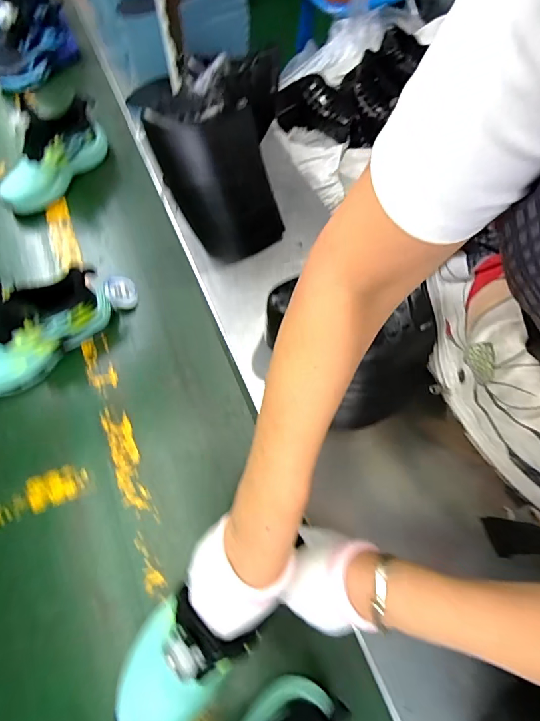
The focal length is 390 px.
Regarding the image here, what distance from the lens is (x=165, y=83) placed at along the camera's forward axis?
655mm

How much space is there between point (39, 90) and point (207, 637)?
38.50 inches

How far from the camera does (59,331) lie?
1.638ft

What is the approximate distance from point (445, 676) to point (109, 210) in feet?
2.511

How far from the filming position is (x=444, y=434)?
0.524 meters

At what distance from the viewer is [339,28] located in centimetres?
111.6

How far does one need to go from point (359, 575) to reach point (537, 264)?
0.263m

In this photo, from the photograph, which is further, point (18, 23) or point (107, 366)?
point (18, 23)

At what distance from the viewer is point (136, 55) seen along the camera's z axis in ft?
2.002

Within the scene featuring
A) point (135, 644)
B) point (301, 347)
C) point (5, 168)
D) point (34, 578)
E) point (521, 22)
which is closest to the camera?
point (521, 22)

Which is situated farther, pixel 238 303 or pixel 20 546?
pixel 238 303

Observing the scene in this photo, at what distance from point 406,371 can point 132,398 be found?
34.3 centimetres

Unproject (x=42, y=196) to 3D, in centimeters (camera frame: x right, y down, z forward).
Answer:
(-38.0, -27.3, 62.9)

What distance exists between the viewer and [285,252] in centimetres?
59.5

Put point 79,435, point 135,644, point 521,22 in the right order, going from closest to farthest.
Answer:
point 521,22
point 135,644
point 79,435

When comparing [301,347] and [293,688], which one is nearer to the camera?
[301,347]

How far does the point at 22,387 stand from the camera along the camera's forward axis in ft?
1.672

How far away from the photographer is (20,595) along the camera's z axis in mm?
432

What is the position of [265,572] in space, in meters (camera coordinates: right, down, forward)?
(-0.004, 0.159, 0.302)

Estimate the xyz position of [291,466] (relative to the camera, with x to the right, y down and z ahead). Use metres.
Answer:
(0.014, 0.073, 0.276)

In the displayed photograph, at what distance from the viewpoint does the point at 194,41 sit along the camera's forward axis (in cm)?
62.0

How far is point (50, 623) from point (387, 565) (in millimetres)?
362

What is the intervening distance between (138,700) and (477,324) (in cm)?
43.2
